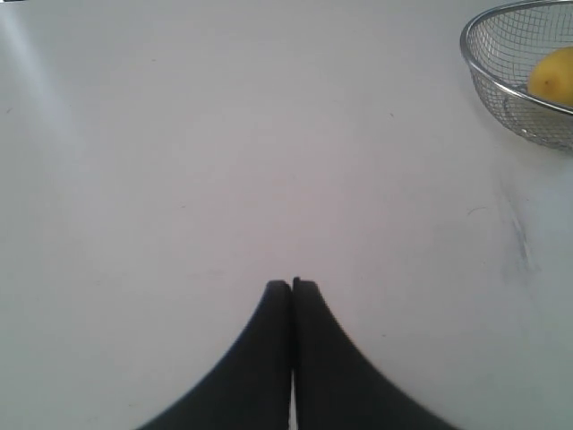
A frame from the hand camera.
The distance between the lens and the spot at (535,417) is 21.0 cm.
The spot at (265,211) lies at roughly 31.6 cm from the camera.
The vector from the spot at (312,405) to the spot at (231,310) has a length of 19.7 cm.
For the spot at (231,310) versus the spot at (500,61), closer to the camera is the spot at (231,310).
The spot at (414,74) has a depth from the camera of 46.1 cm.
